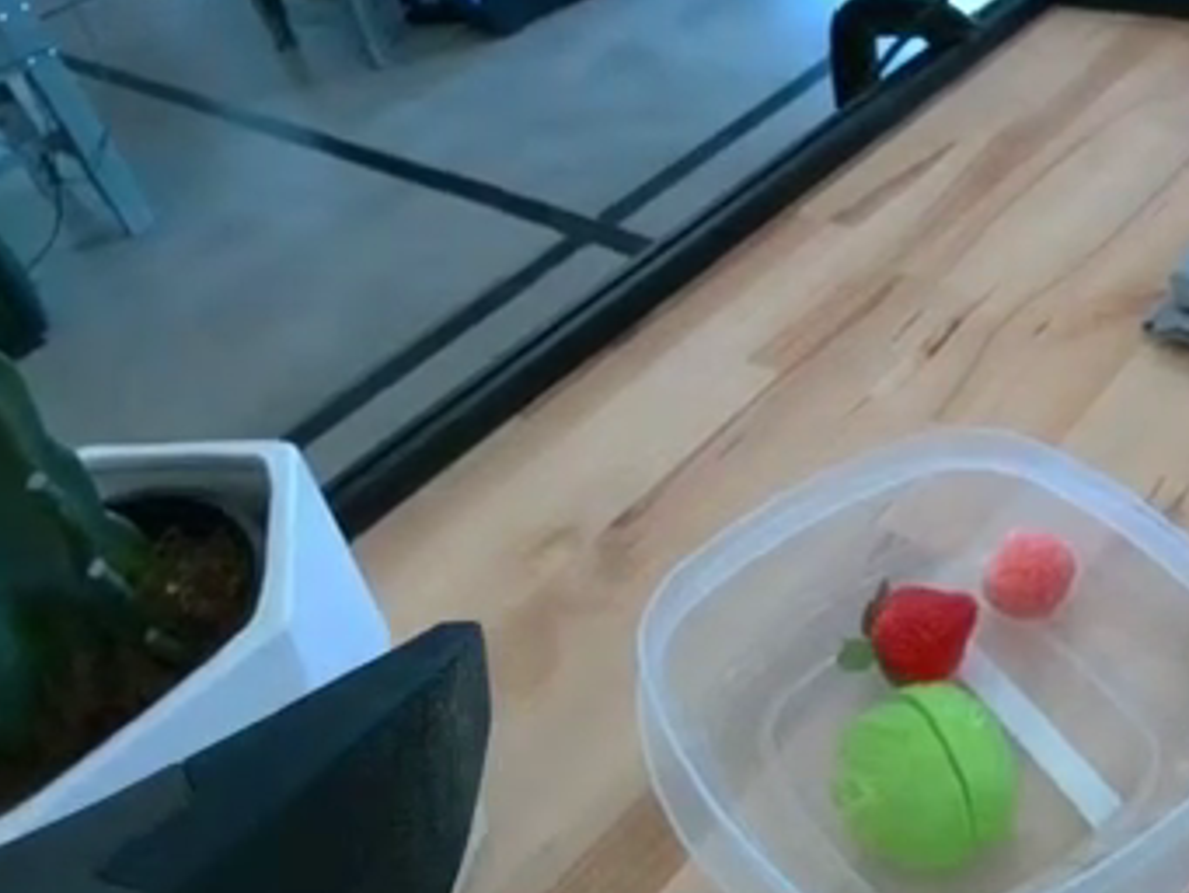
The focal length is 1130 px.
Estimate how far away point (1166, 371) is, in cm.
47.9
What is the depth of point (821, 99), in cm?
292.8
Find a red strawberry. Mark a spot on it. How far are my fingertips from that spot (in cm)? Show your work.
Where the fingertips would meet: at (841, 665), depth: about 11.0 cm
Red strawberry: at (915, 615), depth: about 36.6 cm
Forward = object depth - fingertip depth = 36.6 - 11.0 = 25.6 cm
Right of the fingertips: about 4.8 cm
Down from the fingertips: about 2.9 cm
Total distance = sqrt(forward^2 + right^2 + down^2) = sqrt(25.6^2 + 4.8^2 + 2.9^2) = 26.2 cm
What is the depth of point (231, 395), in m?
2.346
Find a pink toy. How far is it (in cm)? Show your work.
Position in the image: (1030, 566)
Edges: (1010, 616), (1050, 534)
Size in pixels = sqrt((1050 - 1010)^2 + (616 - 534)^2) = 91 px
True size: about 3.1 cm
Depth = focal length * true size / size in pixels = 1130 * 3.1 / 91 = 38.5 cm
